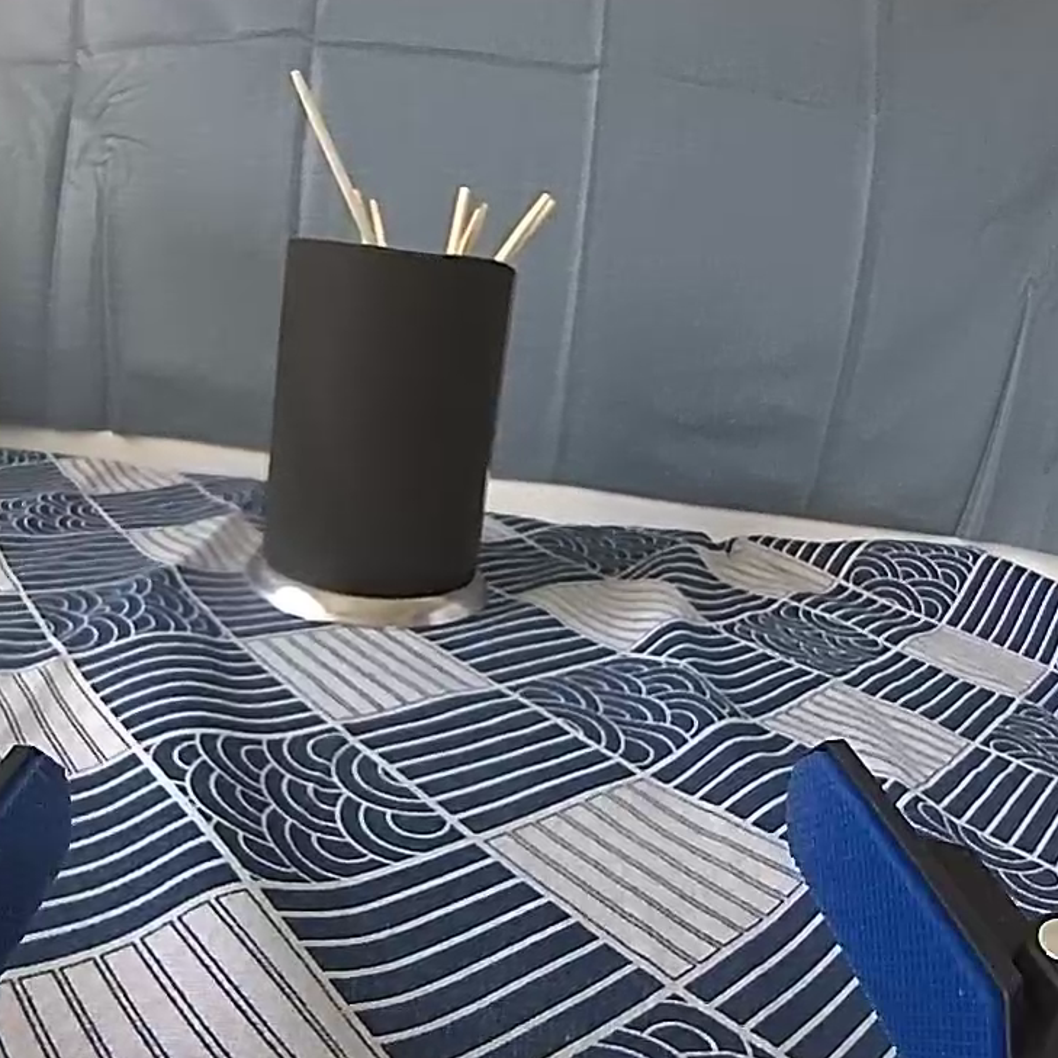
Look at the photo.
For my lab report, what is the width of the black cylindrical holder?

The black cylindrical holder is roughly 3.8 in across.

What's the as-the-crow-flies distance from the blue-and-white patterned cloth at pixel (431, 1047) to the black cylindrical holder at pixel (391, 351)?

Between the blue-and-white patterned cloth at pixel (431, 1047) and the black cylindrical holder at pixel (391, 351), the distance is 10.4 in.

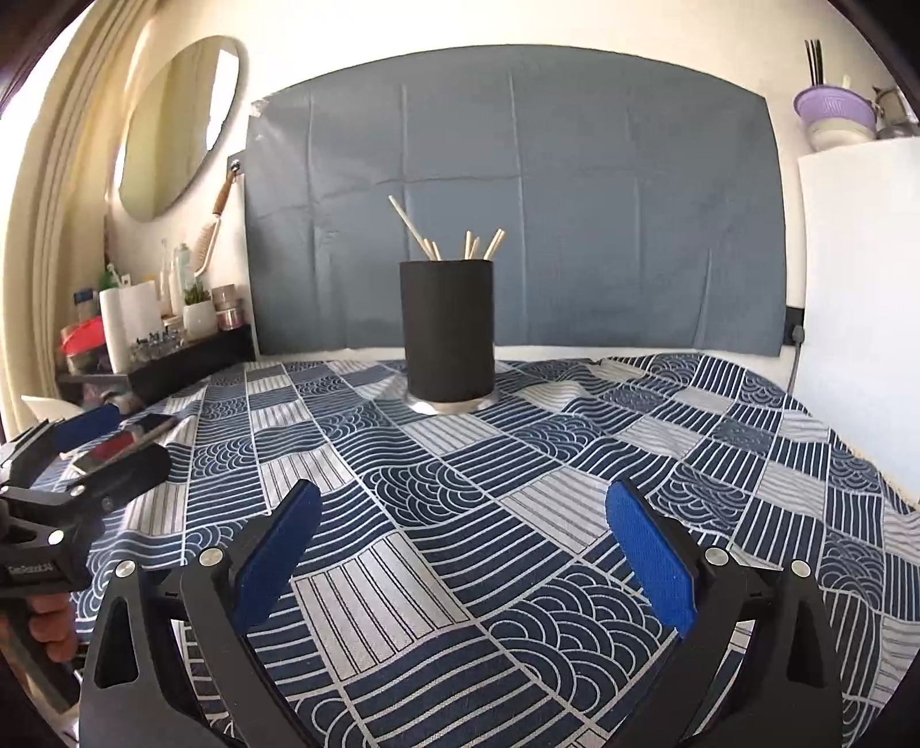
What's the as-the-crow-flies distance from the phone at pixel (161, 424) to the black cylindrical holder at pixel (448, 305)?

Between the phone at pixel (161, 424) and the black cylindrical holder at pixel (448, 305), the distance is 15.5 in.

